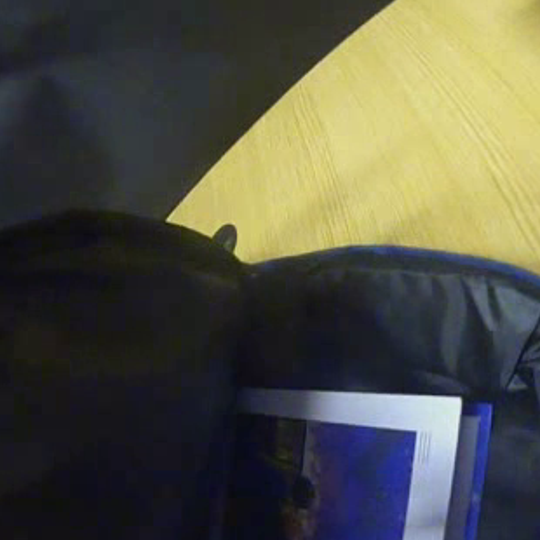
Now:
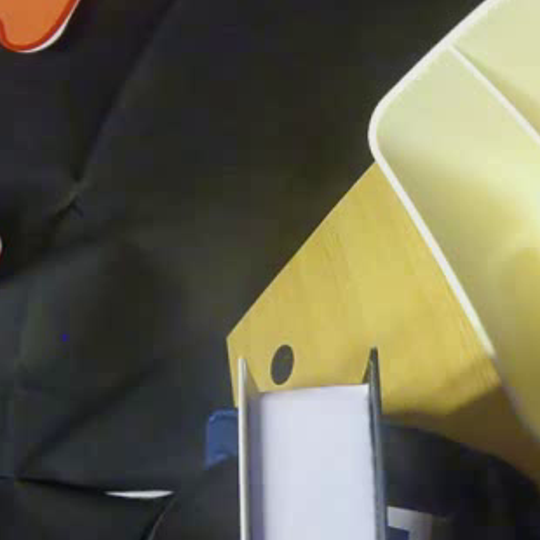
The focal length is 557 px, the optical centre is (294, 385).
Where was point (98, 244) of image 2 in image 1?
[11, 70]
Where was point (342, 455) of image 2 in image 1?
moved
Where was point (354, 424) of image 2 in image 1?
moved
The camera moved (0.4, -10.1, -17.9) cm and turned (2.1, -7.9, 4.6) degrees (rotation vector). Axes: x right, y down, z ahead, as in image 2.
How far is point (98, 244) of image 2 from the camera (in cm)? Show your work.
Same point in image 1: (11, 70)
Lens distortion: too large to triangulate
Estimated depth: about 59.6 cm
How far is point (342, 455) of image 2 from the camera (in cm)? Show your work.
Same point in image 1: it moved, so can't triangulate
Estimated depth: about 12.8 cm
